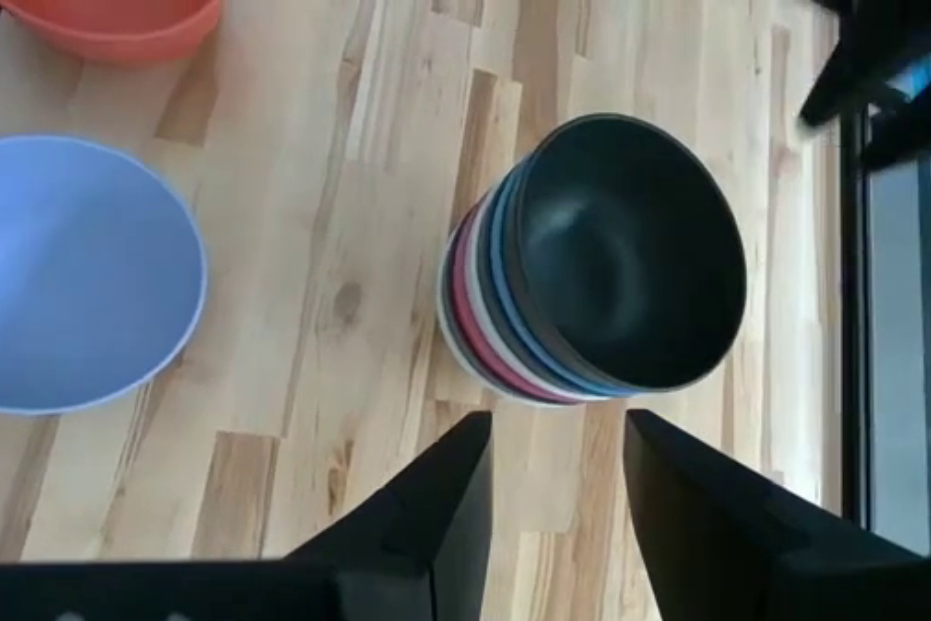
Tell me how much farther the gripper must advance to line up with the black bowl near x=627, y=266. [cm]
Looks like 29.1 centimetres.
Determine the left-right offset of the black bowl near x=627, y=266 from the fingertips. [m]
Something like 0.067 metres to the right.
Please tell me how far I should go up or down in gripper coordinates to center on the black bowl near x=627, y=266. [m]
It's 0.042 metres down.
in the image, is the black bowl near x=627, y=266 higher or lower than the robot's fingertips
The black bowl near x=627, y=266 is higher in the image.
